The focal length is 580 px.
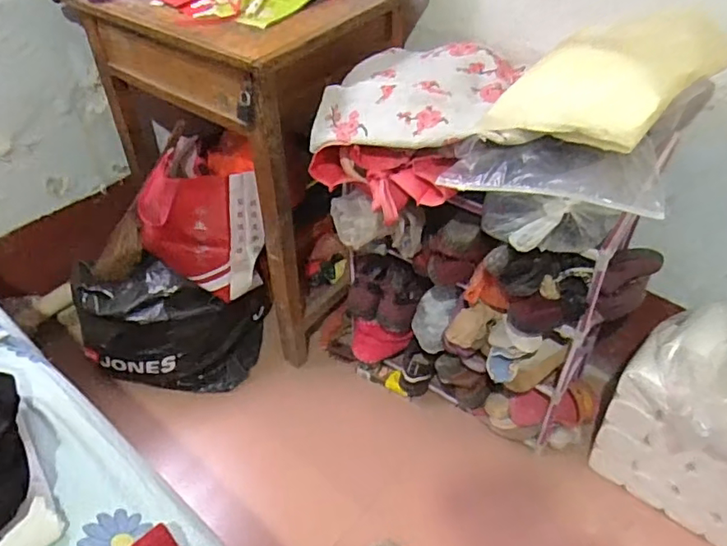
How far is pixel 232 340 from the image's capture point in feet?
4.490

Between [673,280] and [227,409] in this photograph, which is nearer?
[673,280]

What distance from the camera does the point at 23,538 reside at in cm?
57.8

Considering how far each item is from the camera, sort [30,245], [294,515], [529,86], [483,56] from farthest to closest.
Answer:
[30,245]
[294,515]
[483,56]
[529,86]

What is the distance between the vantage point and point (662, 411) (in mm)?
982

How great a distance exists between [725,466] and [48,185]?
59.18 inches

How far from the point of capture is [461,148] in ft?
2.582

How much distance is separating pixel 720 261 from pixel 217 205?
38.00 inches

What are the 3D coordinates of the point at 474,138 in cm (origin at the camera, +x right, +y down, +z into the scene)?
(14.9, -17.9, 76.9)

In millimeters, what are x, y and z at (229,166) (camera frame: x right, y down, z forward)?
(-303, -242, 1307)

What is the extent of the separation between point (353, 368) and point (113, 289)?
22.92 inches

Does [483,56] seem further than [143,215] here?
No

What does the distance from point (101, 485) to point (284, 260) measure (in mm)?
597

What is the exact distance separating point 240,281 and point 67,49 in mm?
632

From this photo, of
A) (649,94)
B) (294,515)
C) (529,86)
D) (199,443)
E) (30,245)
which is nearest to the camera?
(649,94)

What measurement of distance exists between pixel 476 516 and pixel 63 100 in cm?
125.4

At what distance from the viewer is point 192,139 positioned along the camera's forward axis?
135.2 cm

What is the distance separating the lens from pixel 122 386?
1.364 metres

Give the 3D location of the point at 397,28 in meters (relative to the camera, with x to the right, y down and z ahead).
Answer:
(0.068, -0.488, 1.149)

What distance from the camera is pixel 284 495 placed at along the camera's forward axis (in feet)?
3.785

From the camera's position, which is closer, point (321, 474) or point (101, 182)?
point (321, 474)

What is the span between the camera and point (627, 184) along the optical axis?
2.337ft

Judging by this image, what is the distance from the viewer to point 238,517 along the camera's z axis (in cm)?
113.6
